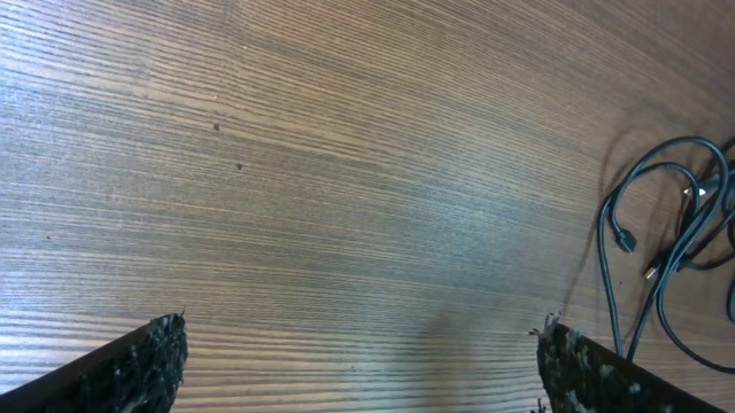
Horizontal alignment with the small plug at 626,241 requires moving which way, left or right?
Right
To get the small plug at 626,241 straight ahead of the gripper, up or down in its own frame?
Down
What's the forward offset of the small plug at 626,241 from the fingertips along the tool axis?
0.239 m
